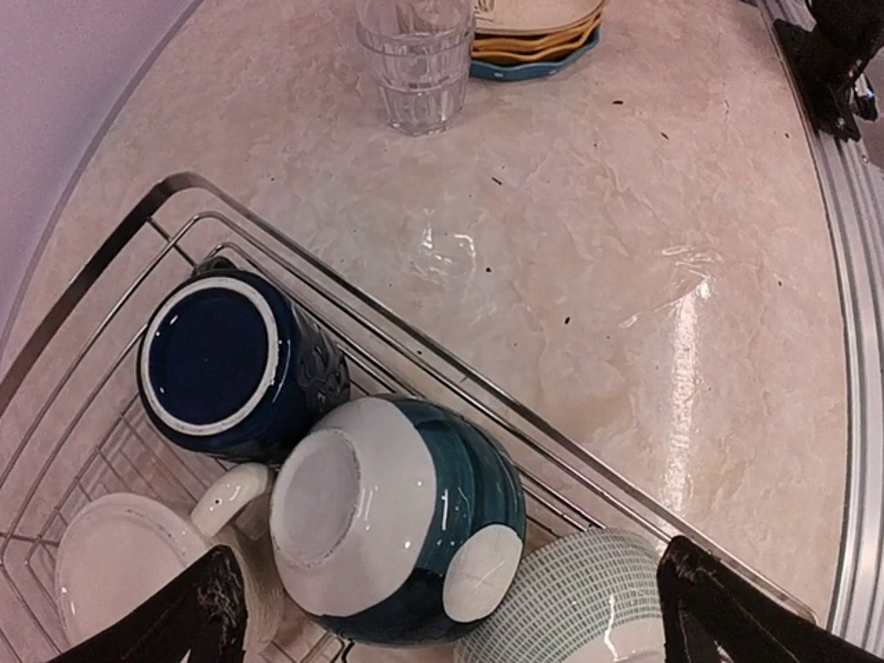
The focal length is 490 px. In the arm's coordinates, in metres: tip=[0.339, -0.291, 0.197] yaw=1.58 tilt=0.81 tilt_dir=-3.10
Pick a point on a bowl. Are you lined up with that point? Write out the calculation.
Bowl: pixel (397, 504)
Going straight down, the gripper lands at: (457, 549)
Gap right in the picture ≈ -0.020 m
Gap up in the picture ≈ 0.015 m
Picture right, in the arm's axes = (cos(yaw), sin(yaw)) = (cos(1.58), sin(1.58)) = (-0.009, 1.000)
Picture up, in the arm's axes = (-sin(yaw), cos(yaw)) = (-1.000, -0.009)
Move = gap right * picture right + gap up * picture up = -0.020 * (-0.009, 1.000) + 0.015 * (-1.000, -0.009) = (-0.015, -0.020) m
New position = tip + move = (0.339, -0.291) + (-0.015, -0.020) = (0.324, -0.311) m
Distance to move = sqrt((-0.015)^2 + (-0.020)^2) = 0.025 m
Lined up (within 0.02 m)? 0.025 >= 0.02, so no
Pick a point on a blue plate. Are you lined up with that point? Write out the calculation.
Blue plate: pixel (544, 69)
Going straight down, the gripper lands at: (457, 549)
Gap right in the picture ≈ 0.082 m
Gap up in the picture ≈ 0.350 m
Picture right, in the arm's axes = (cos(yaw), sin(yaw)) = (cos(1.58), sin(1.58)) = (-0.009, 1.000)
Picture up, in the arm's axes = (-sin(yaw), cos(yaw)) = (-1.000, -0.009)
Move = gap right * picture right + gap up * picture up = 0.082 * (-0.009, 1.000) + 0.350 * (-1.000, -0.009) = (-0.351, 0.079) m
New position = tip + move = (0.339, -0.291) + (-0.351, 0.079) = (-0.012, -0.212) m
Distance to move = sqrt((-0.351)^2 + 0.079^2) = 0.360 m
Lined up (within 0.02 m)? 0.360 >= 0.02, so no
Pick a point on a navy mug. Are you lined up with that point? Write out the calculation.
Navy mug: pixel (241, 372)
Going straight down, the gripper lands at: (457, 549)
Gap right in the picture ≈ -0.086 m
Gap up in the picture ≈ 0.067 m
Picture right, in the arm's axes = (cos(yaw), sin(yaw)) = (cos(1.58), sin(1.58)) = (-0.009, 1.000)
Picture up, in the arm's axes = (-sin(yaw), cos(yaw)) = (-1.000, -0.009)
Move = gap right * picture right + gap up * picture up = -0.086 * (-0.009, 1.000) + 0.067 * (-1.000, -0.009) = (-0.066, -0.087) m
New position = tip + move = (0.339, -0.291) + (-0.066, -0.087) = (0.273, -0.378) m
Distance to move = sqrt((-0.066)^2 + (-0.087)^2) = 0.109 m
Lined up (within 0.02 m)? 0.109 >= 0.02, so no
